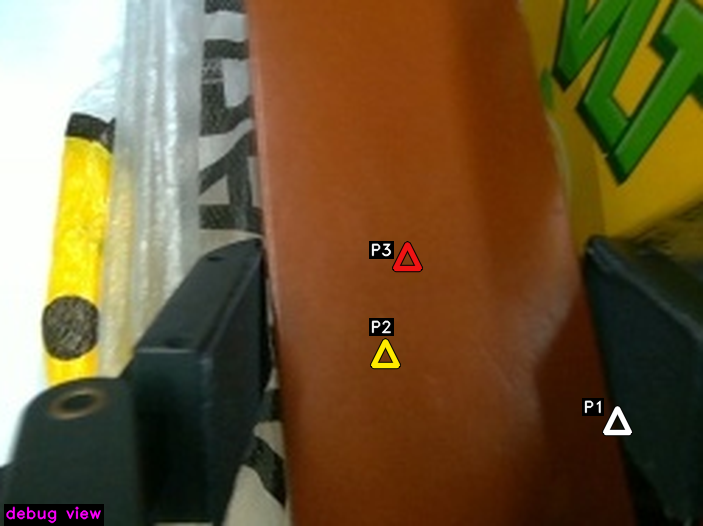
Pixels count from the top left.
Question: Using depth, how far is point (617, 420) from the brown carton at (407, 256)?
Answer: 0.036 meters

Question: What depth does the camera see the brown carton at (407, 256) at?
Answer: 0.083 meters

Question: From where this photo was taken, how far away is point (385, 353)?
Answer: 0.081 meters

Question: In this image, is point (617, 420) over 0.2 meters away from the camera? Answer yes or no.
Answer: no

